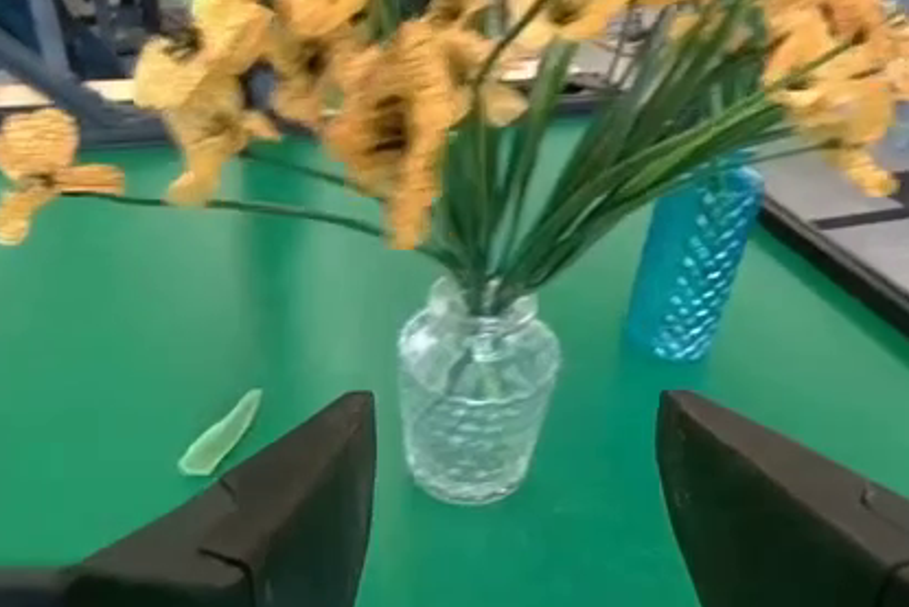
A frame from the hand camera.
A person faces the camera. To push the blue vase toward the leaf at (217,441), which way should they slide it, their right or left?
=> right
If you stuck a marker halfway between the leaf and the blue vase, which side of the marker would the leaf be on, right or left?
=> left
